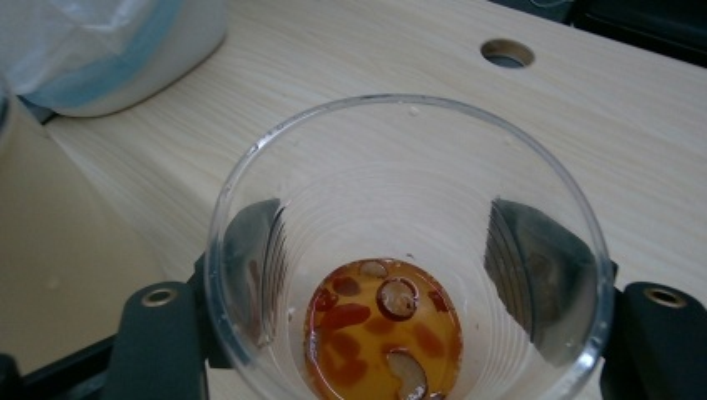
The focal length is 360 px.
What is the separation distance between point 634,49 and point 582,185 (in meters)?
0.198

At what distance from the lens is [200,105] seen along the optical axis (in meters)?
0.288

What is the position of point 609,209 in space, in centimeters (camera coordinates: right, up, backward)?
(16.4, -0.6, -23.0)

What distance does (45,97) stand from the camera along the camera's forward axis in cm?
24.8

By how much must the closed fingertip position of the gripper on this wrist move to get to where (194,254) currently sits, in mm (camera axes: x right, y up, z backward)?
(-101, -25, -98)

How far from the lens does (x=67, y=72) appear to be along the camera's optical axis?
235mm

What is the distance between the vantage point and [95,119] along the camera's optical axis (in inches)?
10.96

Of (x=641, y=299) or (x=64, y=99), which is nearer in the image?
(x=641, y=299)

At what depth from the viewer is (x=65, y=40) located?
8.62 inches

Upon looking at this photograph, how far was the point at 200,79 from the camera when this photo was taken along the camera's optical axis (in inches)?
12.14

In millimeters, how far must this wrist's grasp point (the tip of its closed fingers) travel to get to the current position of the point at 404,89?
216

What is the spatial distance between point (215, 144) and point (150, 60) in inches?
3.19

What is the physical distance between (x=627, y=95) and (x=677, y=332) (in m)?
0.320

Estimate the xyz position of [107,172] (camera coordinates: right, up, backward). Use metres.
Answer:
(-0.167, 0.019, -0.246)

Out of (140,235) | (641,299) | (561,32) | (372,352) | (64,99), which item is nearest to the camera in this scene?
(641,299)

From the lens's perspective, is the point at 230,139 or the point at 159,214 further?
the point at 230,139

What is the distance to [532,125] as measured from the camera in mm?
276

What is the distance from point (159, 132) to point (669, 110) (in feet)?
1.305

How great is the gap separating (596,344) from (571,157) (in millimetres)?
233

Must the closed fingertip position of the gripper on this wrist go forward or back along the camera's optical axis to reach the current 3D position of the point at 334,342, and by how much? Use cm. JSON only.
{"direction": "back", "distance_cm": 2.5}

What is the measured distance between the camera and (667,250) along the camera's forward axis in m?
0.213

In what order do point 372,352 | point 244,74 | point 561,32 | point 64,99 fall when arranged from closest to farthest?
point 372,352 → point 64,99 → point 244,74 → point 561,32

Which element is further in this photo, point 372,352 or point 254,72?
point 254,72

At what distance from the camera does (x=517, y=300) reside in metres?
0.092

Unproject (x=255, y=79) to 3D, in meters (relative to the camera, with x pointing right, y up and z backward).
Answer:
(-0.083, 0.103, -0.309)

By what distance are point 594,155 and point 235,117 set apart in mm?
266

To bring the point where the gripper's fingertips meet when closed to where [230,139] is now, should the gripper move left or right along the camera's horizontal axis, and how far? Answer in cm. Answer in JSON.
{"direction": "left", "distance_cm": 9.8}
